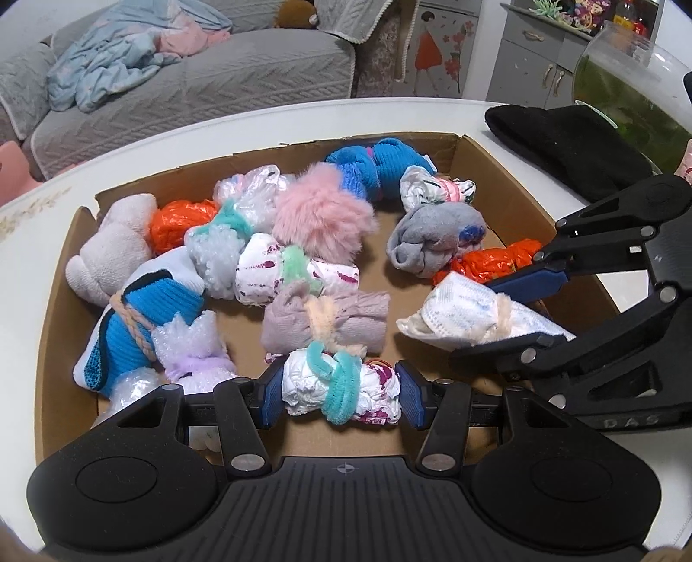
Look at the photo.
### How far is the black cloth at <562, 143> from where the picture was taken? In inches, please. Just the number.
11.4

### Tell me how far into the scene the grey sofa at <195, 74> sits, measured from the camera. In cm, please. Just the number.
76.6

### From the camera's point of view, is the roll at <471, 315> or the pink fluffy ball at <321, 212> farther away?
pink fluffy ball

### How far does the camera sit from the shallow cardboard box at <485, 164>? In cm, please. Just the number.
23.1

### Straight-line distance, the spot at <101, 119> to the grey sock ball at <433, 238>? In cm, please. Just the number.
108.3

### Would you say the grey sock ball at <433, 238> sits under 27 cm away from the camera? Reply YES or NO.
YES

